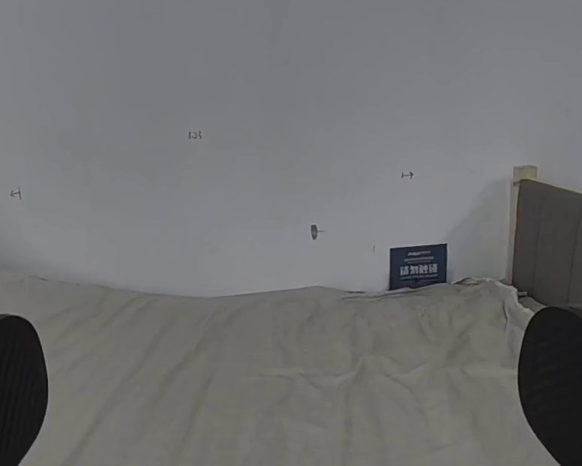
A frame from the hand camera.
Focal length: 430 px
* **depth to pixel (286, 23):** 1093mm
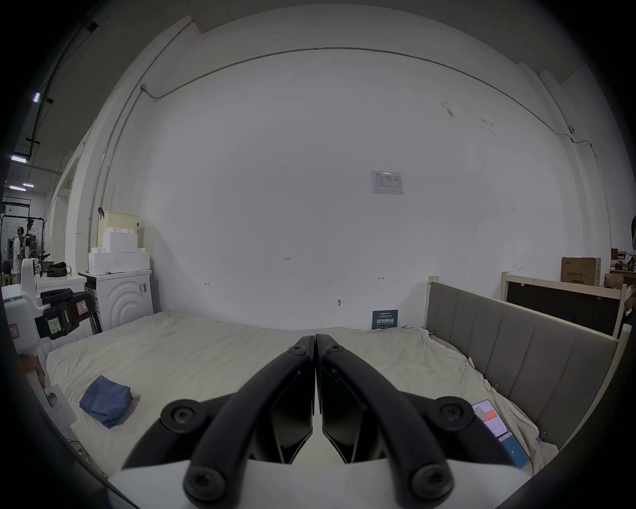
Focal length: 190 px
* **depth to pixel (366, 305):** 1175mm
